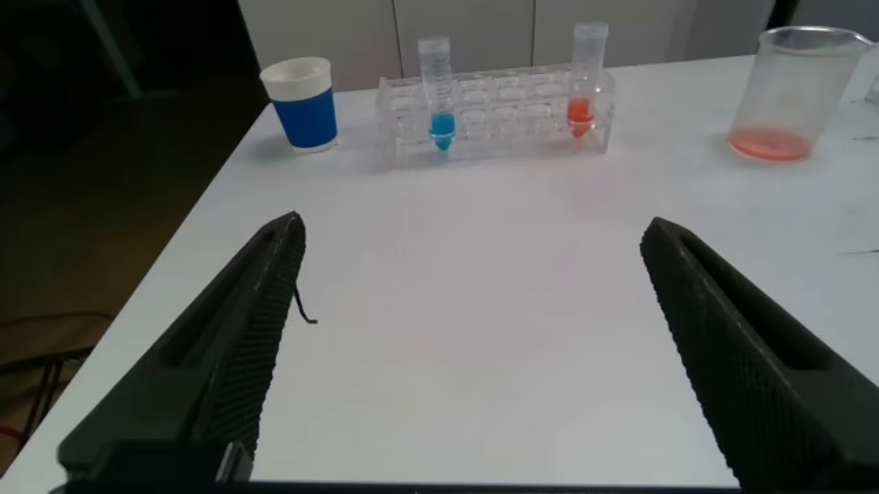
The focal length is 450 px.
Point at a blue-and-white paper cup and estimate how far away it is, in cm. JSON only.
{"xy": [297, 81], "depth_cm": 46.7}
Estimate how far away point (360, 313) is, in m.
0.329
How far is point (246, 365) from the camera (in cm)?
8.1
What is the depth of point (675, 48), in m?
1.058
